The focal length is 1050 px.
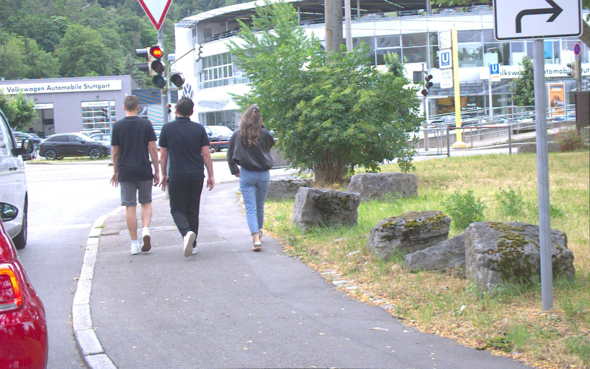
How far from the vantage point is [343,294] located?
924 cm

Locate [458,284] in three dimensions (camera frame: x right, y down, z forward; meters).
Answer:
(1.43, 0.90, 9.14)

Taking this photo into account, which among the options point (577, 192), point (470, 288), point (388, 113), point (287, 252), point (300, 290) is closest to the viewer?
point (470, 288)

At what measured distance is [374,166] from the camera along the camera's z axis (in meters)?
20.2

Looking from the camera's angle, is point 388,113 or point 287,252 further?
point 388,113

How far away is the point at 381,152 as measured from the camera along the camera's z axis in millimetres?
20237

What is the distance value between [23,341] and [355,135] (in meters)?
14.2

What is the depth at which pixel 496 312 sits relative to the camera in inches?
299

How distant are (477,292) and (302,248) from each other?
334cm

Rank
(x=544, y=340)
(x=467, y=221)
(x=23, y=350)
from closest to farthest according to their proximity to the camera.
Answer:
(x=23, y=350) → (x=544, y=340) → (x=467, y=221)

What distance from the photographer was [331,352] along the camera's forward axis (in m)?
6.92

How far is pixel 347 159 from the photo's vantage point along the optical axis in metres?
19.8

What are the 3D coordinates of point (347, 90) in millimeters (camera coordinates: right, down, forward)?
(1008, -1658, 19396)

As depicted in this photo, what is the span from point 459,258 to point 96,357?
3.60 meters

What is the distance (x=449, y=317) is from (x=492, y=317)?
0.38m

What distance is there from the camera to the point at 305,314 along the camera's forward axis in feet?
27.9

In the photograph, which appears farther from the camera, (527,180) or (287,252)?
(527,180)

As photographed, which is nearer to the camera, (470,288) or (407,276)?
(470,288)

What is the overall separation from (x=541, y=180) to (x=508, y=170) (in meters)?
3.17

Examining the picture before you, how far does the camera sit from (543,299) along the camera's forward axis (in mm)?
7796

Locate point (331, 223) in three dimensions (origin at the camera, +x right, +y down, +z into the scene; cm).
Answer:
(45, 49, 1230)

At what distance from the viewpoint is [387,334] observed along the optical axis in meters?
7.44

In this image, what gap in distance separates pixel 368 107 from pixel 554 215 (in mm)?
6156
